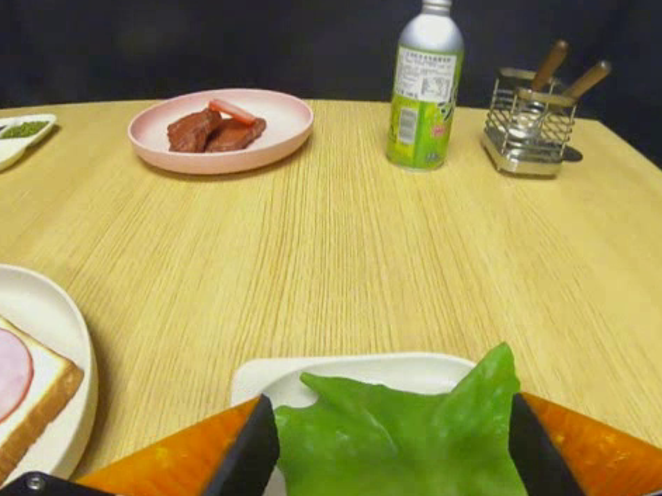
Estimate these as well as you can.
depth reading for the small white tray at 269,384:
21.2 centimeters
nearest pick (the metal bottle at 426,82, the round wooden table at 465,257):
The round wooden table
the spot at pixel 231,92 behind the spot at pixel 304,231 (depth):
21.2 centimeters
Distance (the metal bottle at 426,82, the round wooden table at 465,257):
19.0 centimeters
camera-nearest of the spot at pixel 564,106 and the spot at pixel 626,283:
The spot at pixel 626,283
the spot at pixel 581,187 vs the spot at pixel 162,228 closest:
The spot at pixel 162,228
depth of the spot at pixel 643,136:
66.5 centimeters
